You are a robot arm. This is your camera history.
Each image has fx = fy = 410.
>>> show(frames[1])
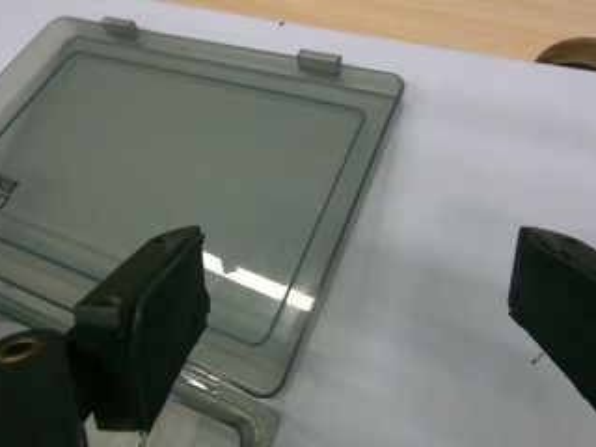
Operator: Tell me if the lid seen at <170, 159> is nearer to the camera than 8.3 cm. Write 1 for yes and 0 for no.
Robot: 0
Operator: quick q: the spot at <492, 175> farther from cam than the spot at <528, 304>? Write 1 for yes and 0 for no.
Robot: 1
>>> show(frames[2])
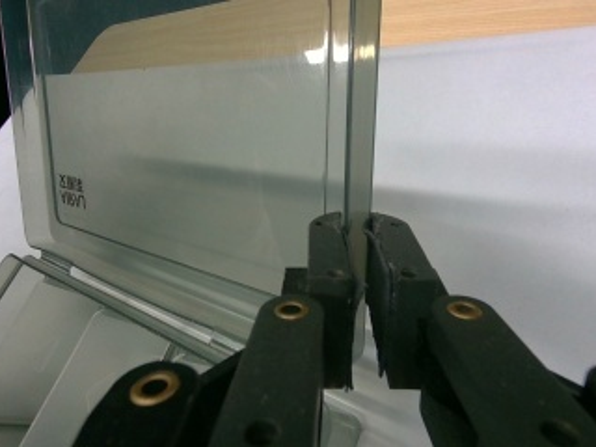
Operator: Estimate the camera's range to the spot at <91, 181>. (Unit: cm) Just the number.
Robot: 18.8
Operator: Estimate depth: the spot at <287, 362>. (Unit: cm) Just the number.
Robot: 5.7
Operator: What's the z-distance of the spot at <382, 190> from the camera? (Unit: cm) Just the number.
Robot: 16.7
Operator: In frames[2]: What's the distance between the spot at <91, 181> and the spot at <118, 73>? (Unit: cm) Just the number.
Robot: 5.1
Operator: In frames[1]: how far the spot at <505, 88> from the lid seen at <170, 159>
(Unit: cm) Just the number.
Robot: 15.1
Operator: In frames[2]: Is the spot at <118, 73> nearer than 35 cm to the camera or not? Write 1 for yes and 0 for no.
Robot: 1
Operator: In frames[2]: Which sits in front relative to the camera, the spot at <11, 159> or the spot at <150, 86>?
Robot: spot at <150, 86>
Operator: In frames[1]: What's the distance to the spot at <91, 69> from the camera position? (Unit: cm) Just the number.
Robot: 22.2
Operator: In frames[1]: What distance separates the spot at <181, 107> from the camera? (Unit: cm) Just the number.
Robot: 20.0
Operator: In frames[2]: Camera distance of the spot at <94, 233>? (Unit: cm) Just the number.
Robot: 19.8
